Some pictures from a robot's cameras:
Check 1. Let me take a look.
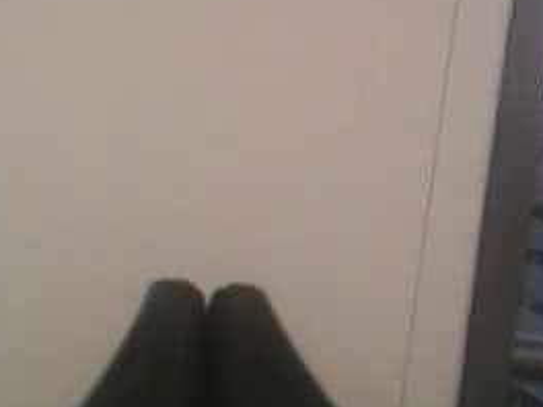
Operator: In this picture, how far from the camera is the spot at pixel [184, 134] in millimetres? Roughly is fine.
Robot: 1106 millimetres or so.
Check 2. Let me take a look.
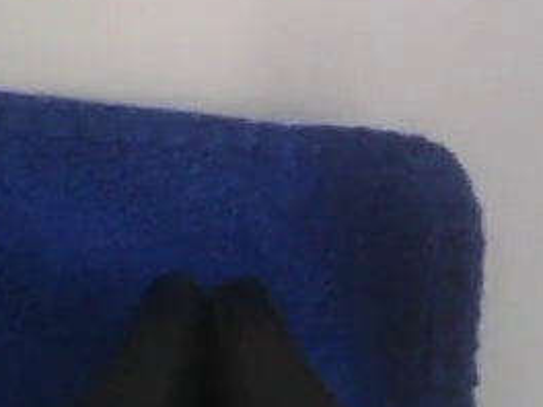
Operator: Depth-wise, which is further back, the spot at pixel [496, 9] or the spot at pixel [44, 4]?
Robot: That would be the spot at pixel [496, 9].
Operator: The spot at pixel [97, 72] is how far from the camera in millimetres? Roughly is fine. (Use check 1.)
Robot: Somewhere near 1098 millimetres.
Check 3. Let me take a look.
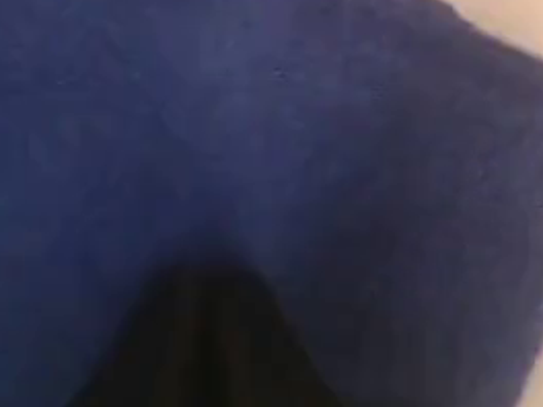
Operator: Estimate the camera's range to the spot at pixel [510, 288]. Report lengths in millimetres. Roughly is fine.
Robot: Depth: 134 millimetres.
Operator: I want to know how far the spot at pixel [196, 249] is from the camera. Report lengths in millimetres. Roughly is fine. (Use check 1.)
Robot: Its depth is about 1101 millimetres.
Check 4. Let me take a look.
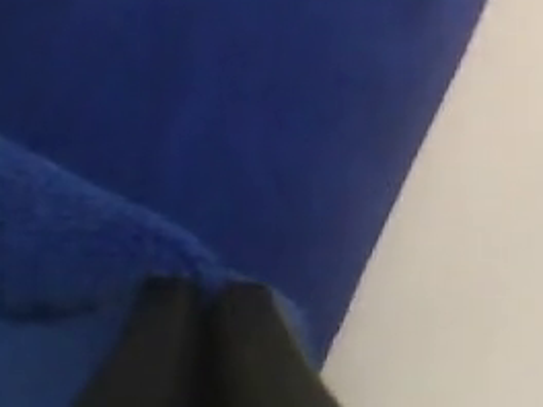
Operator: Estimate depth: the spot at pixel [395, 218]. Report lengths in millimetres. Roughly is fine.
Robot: Roughly 315 millimetres from the viewpoint.
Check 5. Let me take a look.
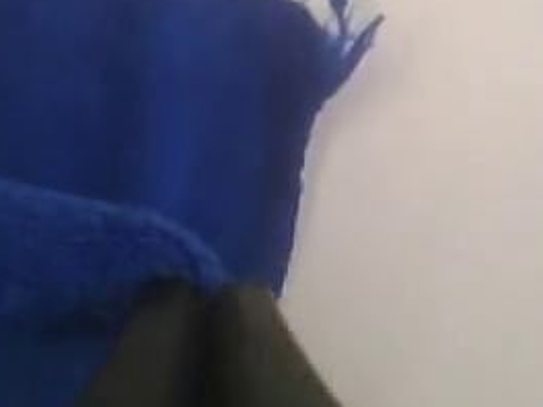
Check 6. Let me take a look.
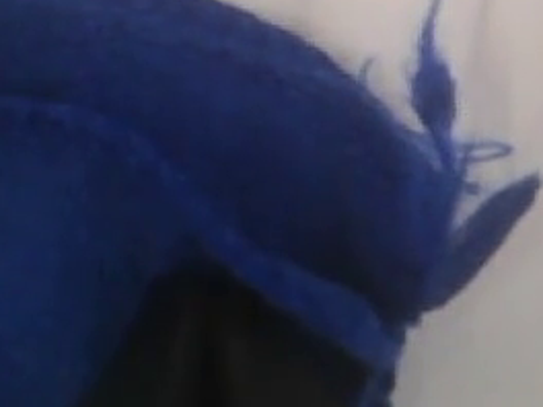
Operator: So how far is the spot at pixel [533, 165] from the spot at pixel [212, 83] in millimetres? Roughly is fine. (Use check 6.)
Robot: Roughly 41 millimetres.
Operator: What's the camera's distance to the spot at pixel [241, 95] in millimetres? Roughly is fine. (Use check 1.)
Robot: It's about 1117 millimetres away.
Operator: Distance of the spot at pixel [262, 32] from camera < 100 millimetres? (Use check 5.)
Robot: No.
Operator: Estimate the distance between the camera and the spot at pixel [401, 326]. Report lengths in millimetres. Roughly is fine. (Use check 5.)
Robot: Depth: 234 millimetres.
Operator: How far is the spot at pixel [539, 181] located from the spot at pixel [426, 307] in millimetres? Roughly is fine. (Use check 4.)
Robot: Approximately 52 millimetres.
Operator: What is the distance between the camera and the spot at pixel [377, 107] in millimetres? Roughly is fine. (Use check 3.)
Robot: Its depth is about 127 millimetres.
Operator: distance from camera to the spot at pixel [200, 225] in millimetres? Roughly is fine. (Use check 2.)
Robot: Somewhere near 122 millimetres.
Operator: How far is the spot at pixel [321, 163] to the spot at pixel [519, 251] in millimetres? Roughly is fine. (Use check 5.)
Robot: Roughly 49 millimetres in a straight line.
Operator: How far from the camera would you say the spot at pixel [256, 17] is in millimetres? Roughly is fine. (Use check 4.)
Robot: I'd say 315 millimetres.
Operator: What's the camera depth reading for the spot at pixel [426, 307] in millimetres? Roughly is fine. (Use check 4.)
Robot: It's 309 millimetres away.
